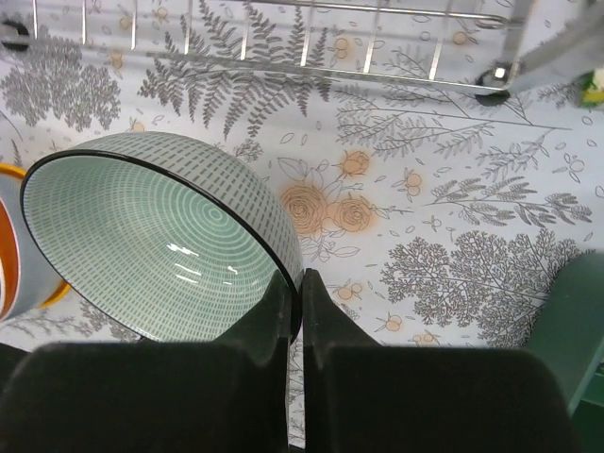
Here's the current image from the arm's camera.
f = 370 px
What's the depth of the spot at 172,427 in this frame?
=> 29 millimetres
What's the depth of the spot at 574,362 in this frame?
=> 208 millimetres
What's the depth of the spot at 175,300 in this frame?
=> 175 millimetres
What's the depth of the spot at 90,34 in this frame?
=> 296 millimetres
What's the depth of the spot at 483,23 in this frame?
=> 237 millimetres
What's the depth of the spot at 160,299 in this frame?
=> 174 millimetres
